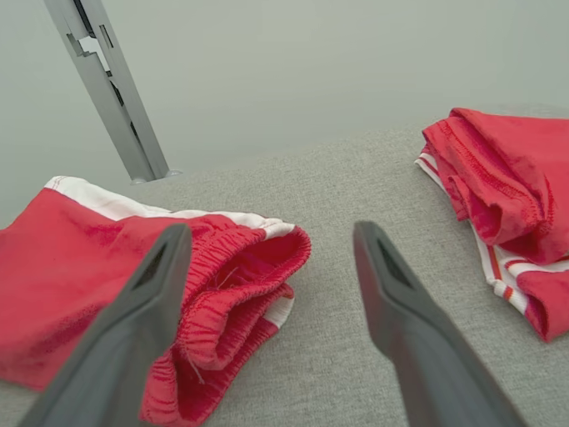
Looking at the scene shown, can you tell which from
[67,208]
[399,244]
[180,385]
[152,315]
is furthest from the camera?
[67,208]

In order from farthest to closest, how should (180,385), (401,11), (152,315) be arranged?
1. (401,11)
2. (180,385)
3. (152,315)

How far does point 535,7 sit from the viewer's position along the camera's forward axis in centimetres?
64.9

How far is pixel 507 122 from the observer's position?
0.315 meters

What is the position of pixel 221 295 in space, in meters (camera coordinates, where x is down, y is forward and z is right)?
(0.038, 0.189, -0.029)

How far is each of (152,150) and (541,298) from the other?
658 mm

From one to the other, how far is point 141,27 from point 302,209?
465mm

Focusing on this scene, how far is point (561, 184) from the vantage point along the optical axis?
23.8 cm

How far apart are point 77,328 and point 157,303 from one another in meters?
0.153

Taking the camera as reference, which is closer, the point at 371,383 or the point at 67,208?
the point at 371,383

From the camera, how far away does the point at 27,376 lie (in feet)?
0.718

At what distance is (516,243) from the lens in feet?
0.742

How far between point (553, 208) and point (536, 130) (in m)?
0.119

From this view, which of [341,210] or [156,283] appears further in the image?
[341,210]

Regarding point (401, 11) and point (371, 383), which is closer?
point (371, 383)

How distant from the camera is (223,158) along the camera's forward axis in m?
0.744

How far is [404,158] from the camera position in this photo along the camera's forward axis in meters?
0.368

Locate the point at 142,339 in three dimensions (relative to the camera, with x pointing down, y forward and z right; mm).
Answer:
(24, 78, -27)

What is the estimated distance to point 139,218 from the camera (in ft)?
0.889

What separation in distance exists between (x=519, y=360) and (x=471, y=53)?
61.7 cm

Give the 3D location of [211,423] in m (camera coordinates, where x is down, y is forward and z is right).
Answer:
(0.100, 0.197, -0.035)

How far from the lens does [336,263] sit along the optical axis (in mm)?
268

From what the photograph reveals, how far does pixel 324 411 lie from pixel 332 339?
38 mm
